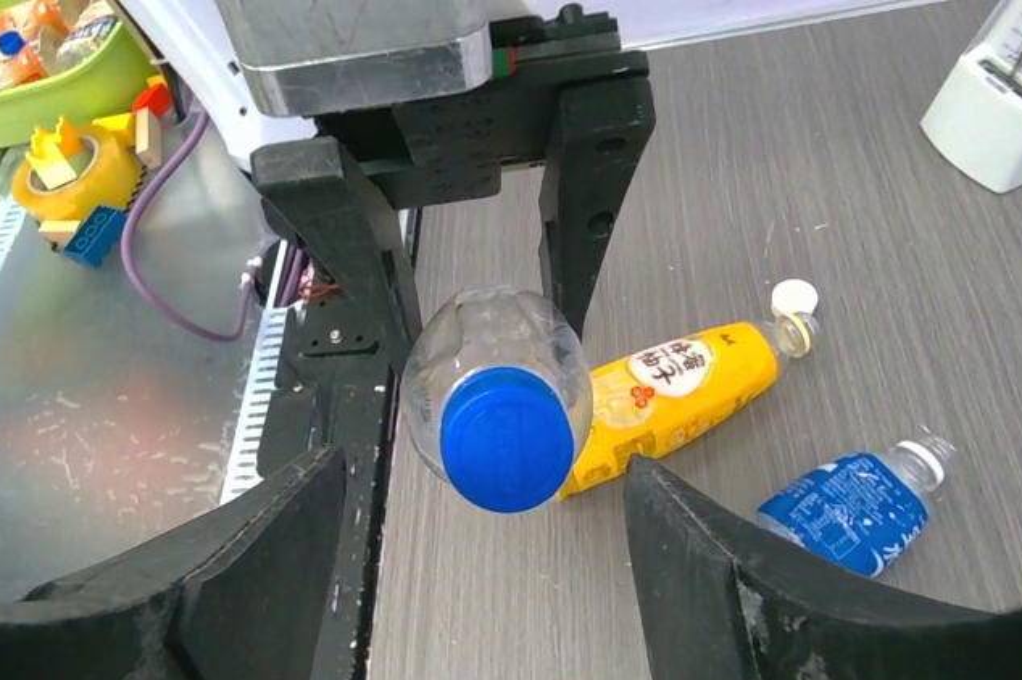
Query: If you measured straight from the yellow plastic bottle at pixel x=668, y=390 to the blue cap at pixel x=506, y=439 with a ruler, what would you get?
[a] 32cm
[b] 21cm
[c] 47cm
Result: a
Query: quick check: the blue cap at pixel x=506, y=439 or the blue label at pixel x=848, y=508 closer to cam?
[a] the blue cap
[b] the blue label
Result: a
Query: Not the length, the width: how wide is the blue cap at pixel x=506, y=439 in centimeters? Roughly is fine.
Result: 3cm
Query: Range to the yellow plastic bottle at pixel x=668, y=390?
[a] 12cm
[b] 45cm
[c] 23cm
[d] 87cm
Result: b
